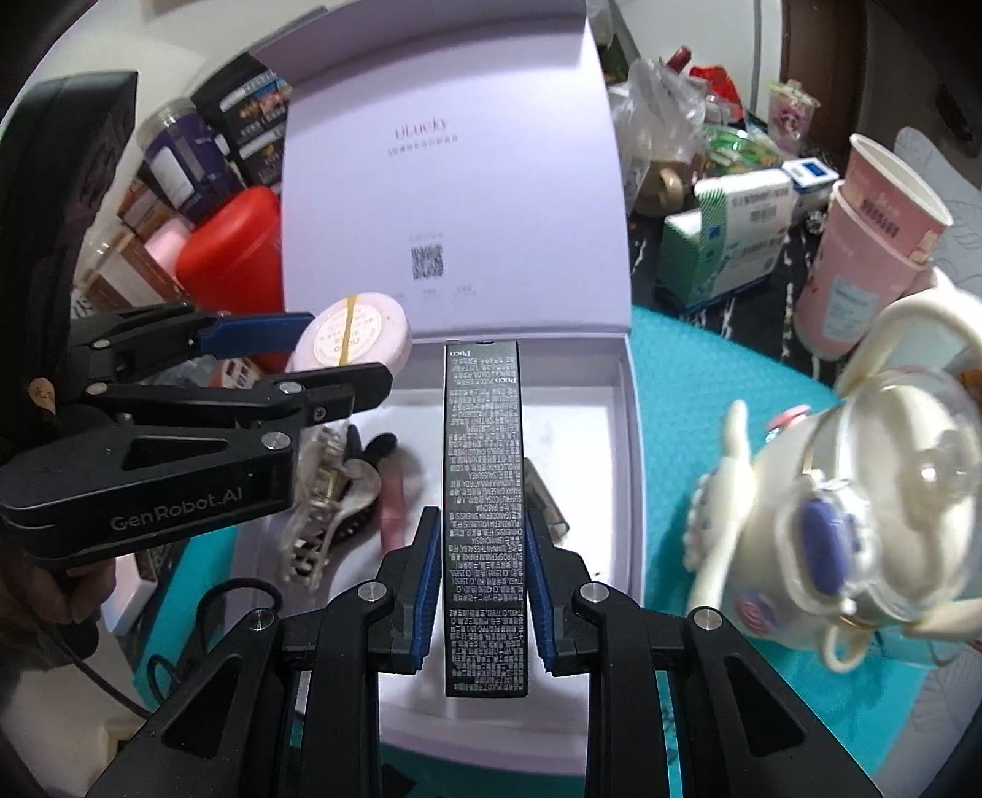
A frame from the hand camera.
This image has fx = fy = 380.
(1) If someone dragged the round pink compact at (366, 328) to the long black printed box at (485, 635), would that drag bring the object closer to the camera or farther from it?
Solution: closer
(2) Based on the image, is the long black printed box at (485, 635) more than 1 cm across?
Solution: yes
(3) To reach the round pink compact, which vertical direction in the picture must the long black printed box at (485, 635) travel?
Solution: up
